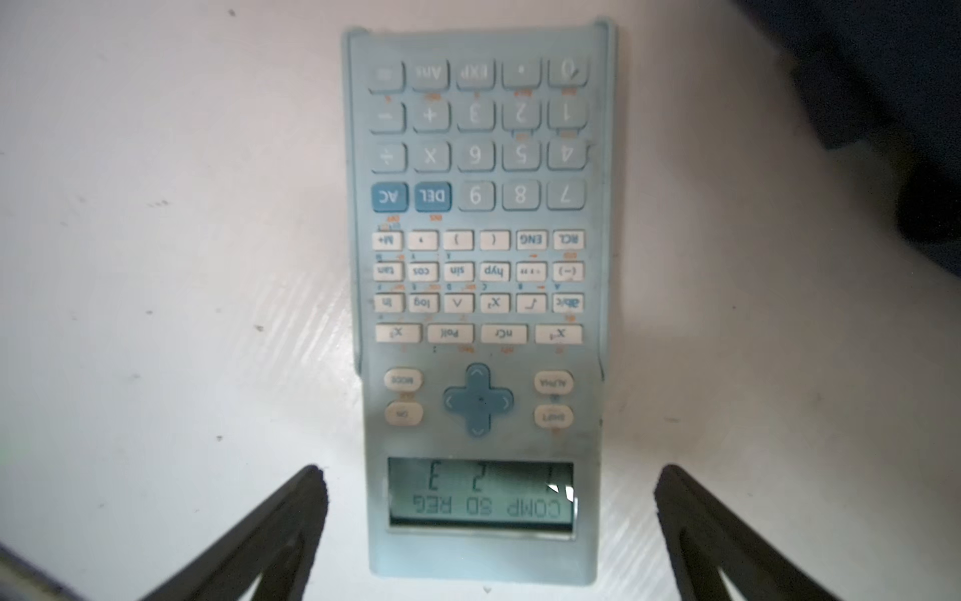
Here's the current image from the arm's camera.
- Is the gripper pointing at the calculator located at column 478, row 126 tightly enough, meaning within 5 cm? Reply YES or NO.
= NO
- Still short of the calculator after the jaws advance 8.9 cm straight ahead? Reply YES or NO.
= NO
